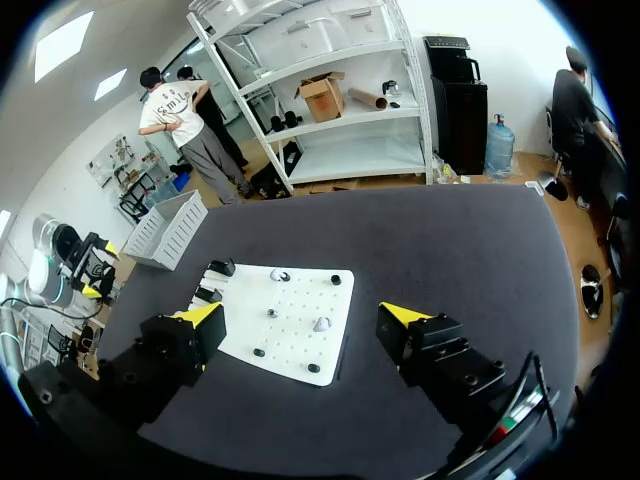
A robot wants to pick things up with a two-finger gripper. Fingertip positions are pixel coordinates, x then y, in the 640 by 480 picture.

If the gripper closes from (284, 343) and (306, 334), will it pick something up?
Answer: No

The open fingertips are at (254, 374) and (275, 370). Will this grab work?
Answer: No

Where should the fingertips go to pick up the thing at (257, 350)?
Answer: [[258, 363], [264, 342]]

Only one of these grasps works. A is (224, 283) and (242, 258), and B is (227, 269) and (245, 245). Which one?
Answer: A

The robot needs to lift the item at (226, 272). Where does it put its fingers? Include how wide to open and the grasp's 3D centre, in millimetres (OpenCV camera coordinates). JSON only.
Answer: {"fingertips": [[221, 285], [232, 256]], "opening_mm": 63, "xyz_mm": [-150, 70, 372]}

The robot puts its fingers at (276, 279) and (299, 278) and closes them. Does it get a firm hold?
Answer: No

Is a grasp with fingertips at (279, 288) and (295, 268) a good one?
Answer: Yes

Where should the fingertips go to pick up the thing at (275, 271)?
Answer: [[268, 272], [295, 279]]

